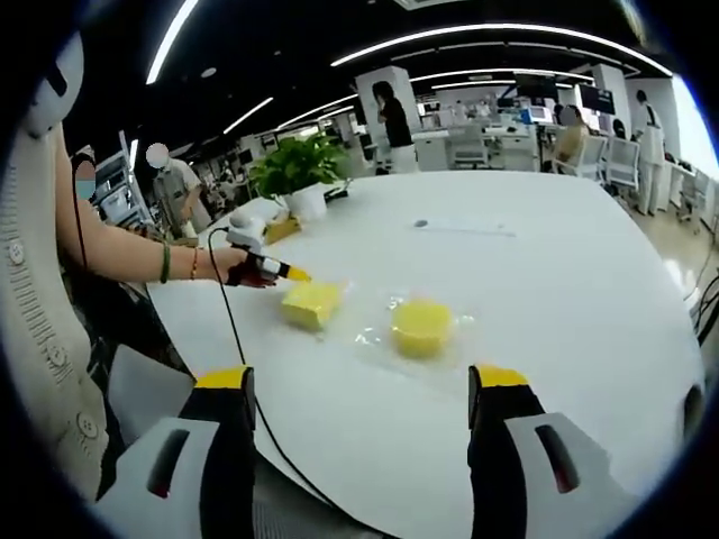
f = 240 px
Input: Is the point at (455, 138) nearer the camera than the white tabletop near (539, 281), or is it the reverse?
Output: the white tabletop near (539, 281)
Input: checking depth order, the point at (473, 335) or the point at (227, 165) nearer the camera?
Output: the point at (473, 335)
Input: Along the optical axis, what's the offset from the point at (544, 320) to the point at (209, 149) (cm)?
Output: 413 cm
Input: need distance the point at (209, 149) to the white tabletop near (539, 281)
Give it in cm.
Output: 636 cm
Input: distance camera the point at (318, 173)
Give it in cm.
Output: 75 cm
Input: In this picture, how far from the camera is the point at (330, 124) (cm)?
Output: 492 cm
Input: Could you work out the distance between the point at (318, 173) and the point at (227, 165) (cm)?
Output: 552 cm
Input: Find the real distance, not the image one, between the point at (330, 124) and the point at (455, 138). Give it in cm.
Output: 343 cm
